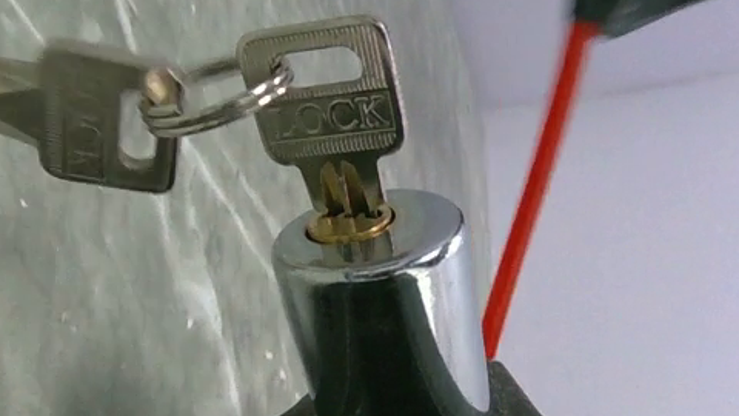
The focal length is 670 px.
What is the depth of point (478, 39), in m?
0.63
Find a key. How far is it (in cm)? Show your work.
Location: (330, 125)
Edge pixels: (262, 137), (402, 108)
Size in the image = √((402 - 262)² + (137 - 108)²) = 143 px
Real size ≈ 1.7 cm
Distance = focal length · real size / size in the image = 670 · 1.7 / 143 = 8.0 cm
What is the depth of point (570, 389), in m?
0.58
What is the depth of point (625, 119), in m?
0.69
